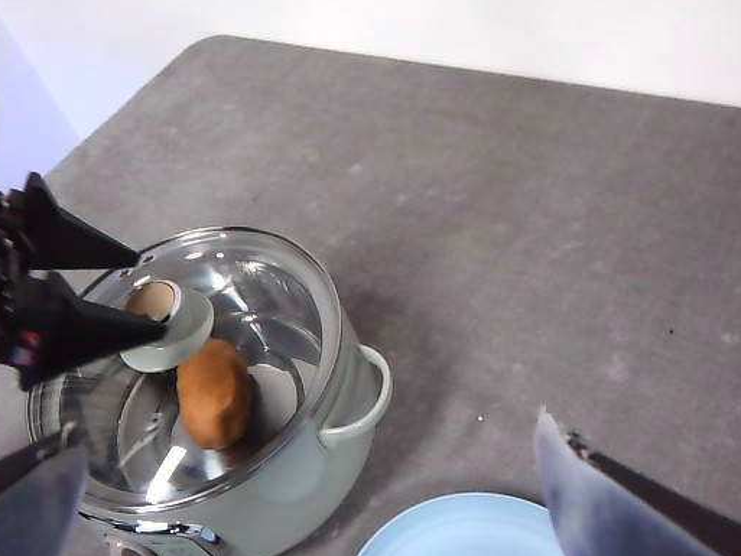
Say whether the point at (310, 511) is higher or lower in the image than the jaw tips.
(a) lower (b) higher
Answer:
a
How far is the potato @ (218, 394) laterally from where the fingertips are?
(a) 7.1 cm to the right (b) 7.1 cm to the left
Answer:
b
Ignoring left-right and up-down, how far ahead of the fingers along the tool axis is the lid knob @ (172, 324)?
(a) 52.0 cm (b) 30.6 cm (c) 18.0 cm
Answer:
b
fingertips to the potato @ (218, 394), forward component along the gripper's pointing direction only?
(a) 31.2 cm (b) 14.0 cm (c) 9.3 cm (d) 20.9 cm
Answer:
a
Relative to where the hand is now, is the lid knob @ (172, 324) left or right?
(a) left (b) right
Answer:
a
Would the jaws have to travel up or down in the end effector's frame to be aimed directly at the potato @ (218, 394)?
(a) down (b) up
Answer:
a
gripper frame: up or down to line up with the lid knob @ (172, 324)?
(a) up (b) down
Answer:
b
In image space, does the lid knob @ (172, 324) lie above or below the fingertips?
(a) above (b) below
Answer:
a
